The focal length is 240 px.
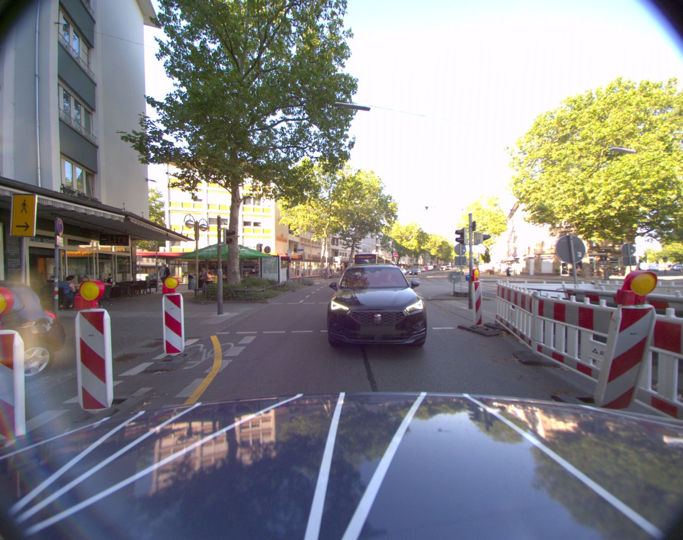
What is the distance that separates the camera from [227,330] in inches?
267

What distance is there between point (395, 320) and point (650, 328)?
2.53 metres

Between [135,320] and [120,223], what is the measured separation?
3.94 m

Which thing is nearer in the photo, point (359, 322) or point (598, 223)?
point (359, 322)

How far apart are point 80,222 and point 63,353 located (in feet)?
36.7

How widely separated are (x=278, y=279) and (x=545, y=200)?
30562 millimetres

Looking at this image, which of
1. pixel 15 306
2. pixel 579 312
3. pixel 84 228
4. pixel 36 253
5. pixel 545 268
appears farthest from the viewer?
pixel 545 268

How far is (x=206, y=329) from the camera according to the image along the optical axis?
688 centimetres

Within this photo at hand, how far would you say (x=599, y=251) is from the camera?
37661mm

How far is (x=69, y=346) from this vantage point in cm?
234

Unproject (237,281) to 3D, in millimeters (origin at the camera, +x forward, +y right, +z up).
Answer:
(12513, -5525, -488)

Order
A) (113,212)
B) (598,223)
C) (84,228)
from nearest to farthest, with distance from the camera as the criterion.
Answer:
(113,212)
(84,228)
(598,223)

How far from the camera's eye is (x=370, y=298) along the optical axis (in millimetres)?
4755

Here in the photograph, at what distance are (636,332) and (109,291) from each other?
14.4 metres

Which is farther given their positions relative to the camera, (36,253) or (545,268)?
(545,268)

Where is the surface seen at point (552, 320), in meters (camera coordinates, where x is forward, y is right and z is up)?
(3.39, 2.96, -0.67)

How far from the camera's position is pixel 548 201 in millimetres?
26543

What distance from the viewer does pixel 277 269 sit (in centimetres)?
1708

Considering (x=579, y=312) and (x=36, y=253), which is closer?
(x=579, y=312)

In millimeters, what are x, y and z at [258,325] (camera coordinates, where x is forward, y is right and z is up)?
(7240, -2556, -1597)

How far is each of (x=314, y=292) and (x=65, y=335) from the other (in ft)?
45.2

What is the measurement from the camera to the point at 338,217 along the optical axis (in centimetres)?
3517

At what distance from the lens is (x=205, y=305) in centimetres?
1063
